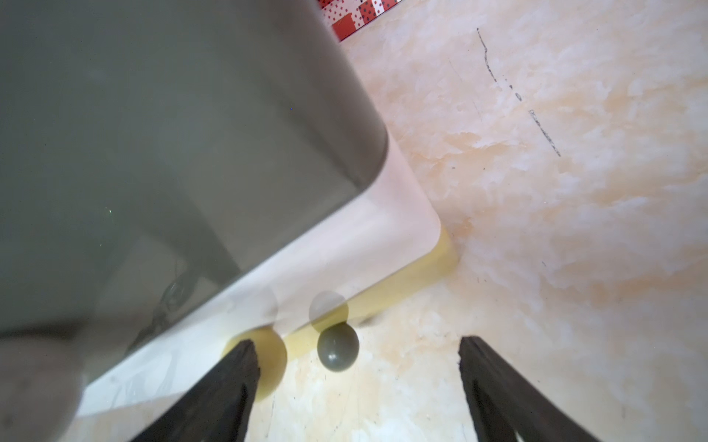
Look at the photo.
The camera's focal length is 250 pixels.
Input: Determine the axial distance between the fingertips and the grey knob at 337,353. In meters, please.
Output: 0.043 meters.
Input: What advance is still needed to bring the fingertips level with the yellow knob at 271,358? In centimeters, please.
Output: 0.7 centimeters.
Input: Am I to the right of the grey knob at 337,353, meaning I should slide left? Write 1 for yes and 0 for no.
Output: 1
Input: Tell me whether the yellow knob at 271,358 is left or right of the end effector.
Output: Left.
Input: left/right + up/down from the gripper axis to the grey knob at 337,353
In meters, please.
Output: 0.013 meters left, 0.056 meters down.
